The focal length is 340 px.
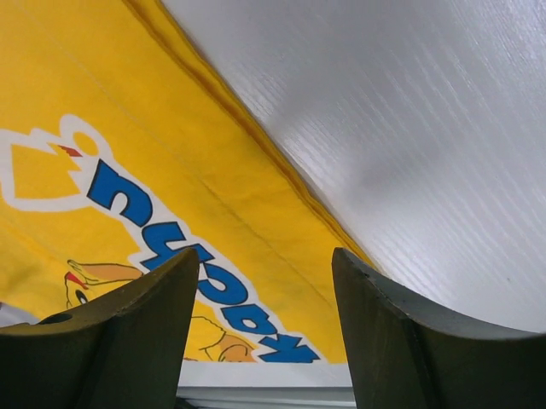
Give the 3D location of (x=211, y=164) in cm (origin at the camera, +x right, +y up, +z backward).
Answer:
(-3.1, 2.2, -17.1)

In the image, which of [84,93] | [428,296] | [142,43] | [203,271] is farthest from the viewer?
[203,271]

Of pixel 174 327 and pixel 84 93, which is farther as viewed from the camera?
pixel 84 93

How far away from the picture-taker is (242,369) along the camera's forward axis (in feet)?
1.208

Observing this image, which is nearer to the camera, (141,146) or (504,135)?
(504,135)

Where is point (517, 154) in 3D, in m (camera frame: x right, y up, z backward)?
(0.090, 0.019, -0.121)

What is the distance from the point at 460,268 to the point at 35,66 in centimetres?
23.4

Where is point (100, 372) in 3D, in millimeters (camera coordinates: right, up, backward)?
(-32, -31, -62)

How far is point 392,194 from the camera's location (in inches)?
5.89

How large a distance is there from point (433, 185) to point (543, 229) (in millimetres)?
49

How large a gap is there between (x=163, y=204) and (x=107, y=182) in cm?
3.9

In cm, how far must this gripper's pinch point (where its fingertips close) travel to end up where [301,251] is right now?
5.0

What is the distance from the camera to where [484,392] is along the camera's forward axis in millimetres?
51

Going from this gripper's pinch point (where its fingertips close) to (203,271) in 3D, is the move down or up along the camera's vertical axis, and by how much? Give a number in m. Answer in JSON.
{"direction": "down", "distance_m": 0.027}

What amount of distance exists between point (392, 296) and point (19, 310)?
1.938 ft

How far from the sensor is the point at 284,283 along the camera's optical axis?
223 millimetres

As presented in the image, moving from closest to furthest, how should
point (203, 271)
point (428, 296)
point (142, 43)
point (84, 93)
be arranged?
point (142, 43), point (84, 93), point (428, 296), point (203, 271)

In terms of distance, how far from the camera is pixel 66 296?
369 millimetres

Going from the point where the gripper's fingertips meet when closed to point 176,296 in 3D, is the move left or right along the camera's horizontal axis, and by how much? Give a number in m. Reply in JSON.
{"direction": "left", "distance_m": 0.029}

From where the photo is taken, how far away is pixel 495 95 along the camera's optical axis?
4.35 inches

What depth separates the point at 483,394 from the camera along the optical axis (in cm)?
5.1

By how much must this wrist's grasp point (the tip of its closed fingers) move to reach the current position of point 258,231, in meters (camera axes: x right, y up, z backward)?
(-0.004, 0.006, -0.046)

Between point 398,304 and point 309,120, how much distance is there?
3.25 inches

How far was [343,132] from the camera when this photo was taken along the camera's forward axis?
0.137m

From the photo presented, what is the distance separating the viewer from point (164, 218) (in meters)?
0.216

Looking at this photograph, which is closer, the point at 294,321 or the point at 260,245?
the point at 260,245

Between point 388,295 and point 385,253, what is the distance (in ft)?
0.289
